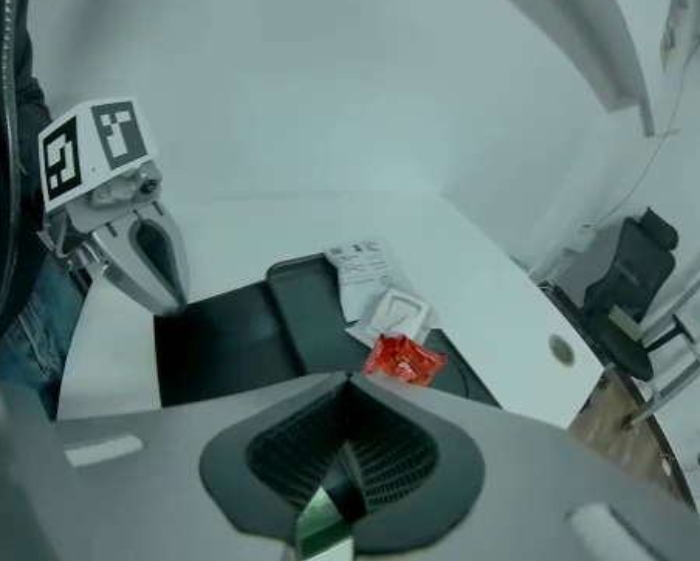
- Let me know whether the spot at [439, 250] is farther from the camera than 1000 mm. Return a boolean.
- False
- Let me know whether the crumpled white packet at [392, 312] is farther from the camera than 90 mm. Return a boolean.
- True
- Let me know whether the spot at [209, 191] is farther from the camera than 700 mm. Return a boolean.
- False
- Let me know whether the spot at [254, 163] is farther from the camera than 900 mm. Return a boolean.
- False
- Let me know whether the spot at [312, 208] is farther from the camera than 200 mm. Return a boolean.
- True
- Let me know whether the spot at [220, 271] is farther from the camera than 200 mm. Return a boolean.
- True
